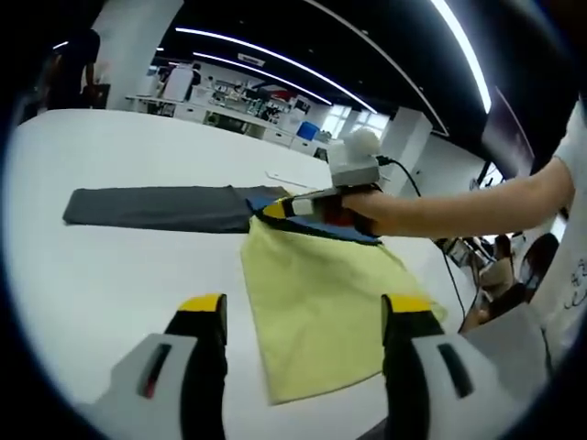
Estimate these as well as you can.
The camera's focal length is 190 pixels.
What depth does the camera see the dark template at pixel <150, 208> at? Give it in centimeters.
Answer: around 22.4 centimetres
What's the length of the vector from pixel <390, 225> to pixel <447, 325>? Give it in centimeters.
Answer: around 27.8 centimetres
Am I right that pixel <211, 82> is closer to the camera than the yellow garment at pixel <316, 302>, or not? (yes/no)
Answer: no
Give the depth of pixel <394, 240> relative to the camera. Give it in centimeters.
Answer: around 54.3 centimetres
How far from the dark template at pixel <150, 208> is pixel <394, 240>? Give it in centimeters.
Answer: around 61.0 centimetres
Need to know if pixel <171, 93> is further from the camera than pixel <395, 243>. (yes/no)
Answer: yes
